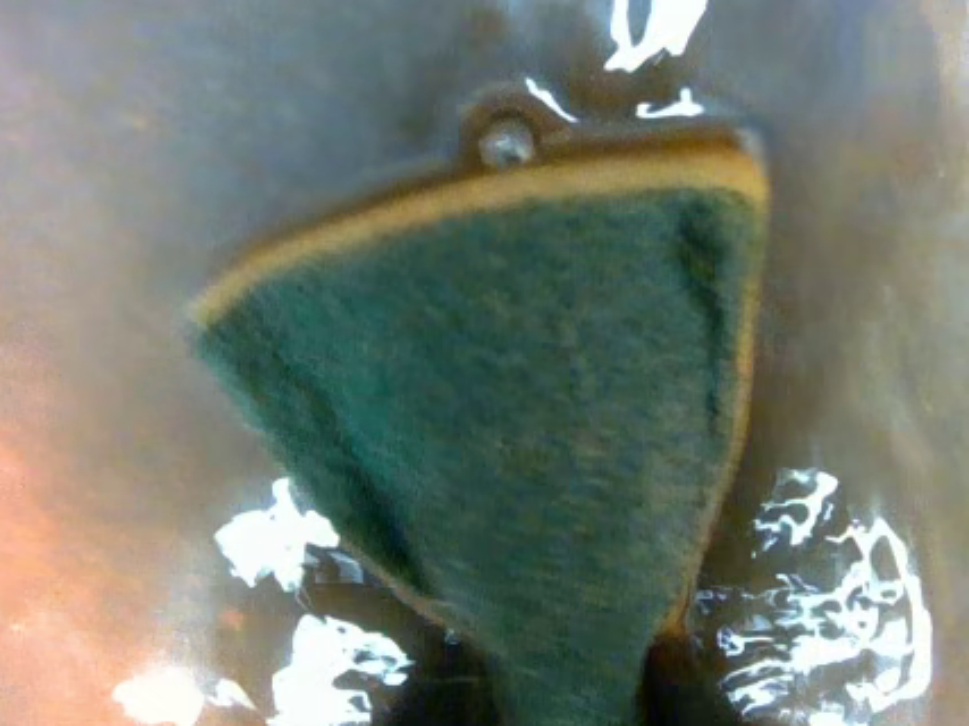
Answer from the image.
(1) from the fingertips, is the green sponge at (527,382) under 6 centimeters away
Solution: yes
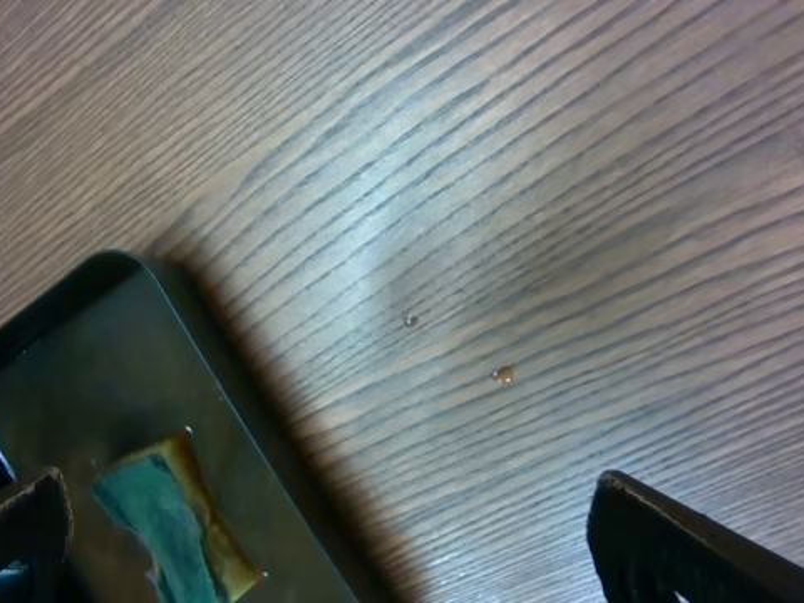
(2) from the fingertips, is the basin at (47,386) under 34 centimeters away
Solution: yes
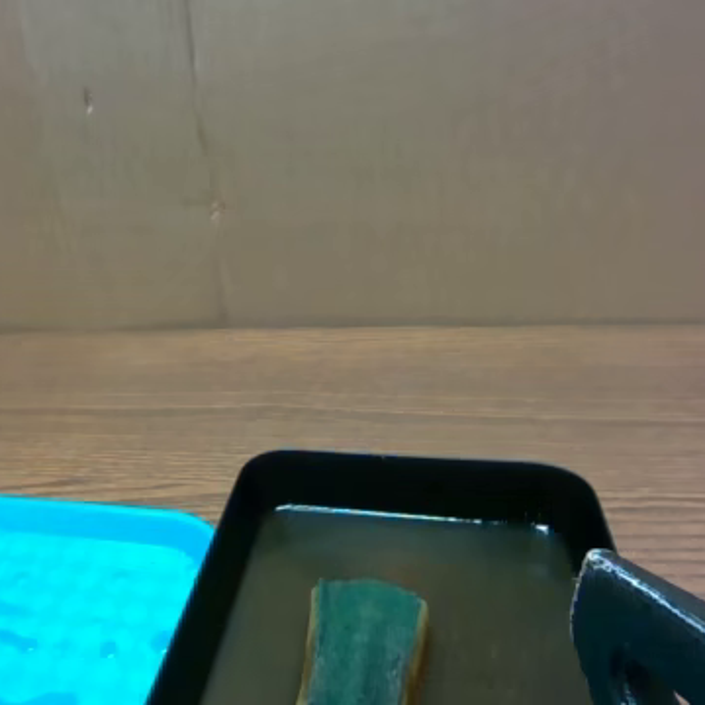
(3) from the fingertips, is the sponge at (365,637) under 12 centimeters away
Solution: no
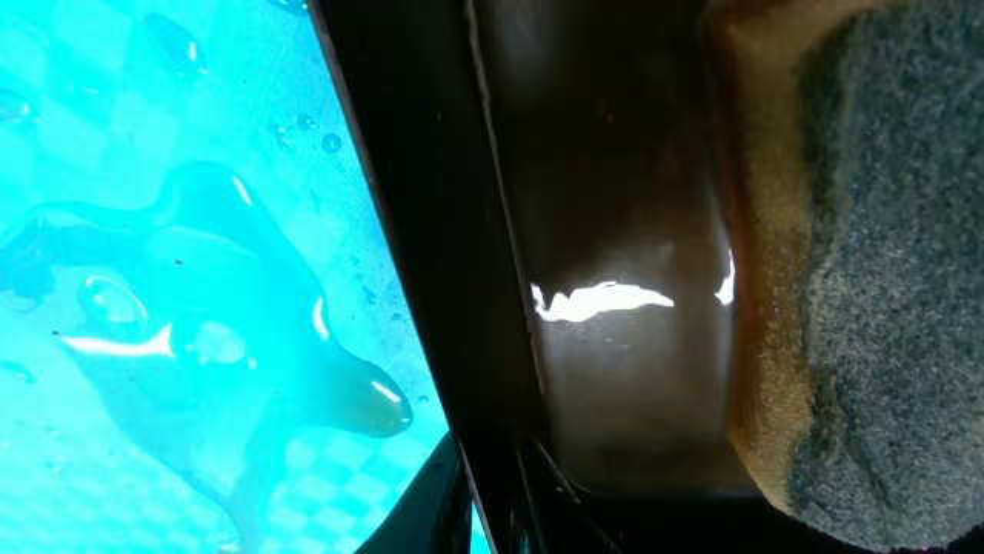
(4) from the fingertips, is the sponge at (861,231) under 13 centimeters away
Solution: yes
